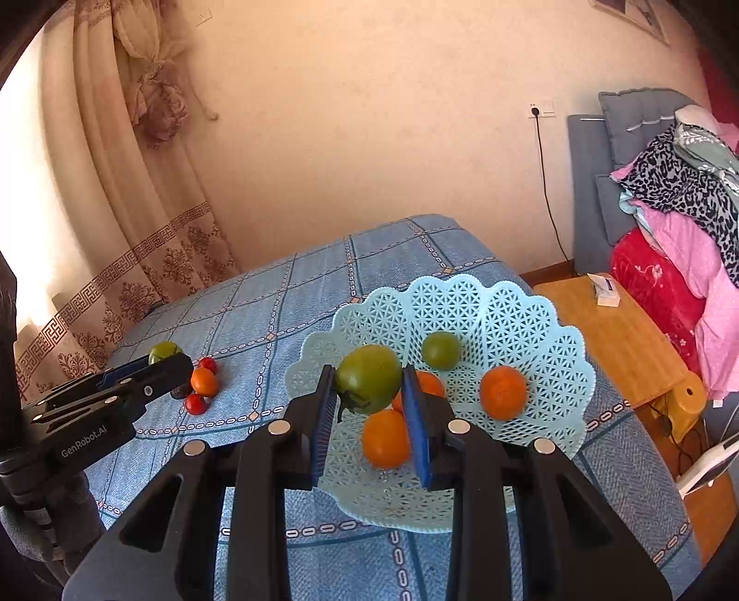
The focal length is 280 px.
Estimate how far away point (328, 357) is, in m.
0.24
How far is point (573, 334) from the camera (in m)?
0.16
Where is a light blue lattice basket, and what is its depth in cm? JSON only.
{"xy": [501, 326], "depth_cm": 22.7}
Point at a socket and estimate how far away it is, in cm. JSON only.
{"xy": [545, 107], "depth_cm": 86.8}
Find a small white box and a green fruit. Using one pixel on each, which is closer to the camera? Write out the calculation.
Small white box: at (606, 293), depth ~ 70.9 cm
Green fruit: at (442, 347), depth ~ 22.4 cm
Compare the depths: 22.4 < 70.9
Closer: green fruit
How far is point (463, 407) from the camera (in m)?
0.20
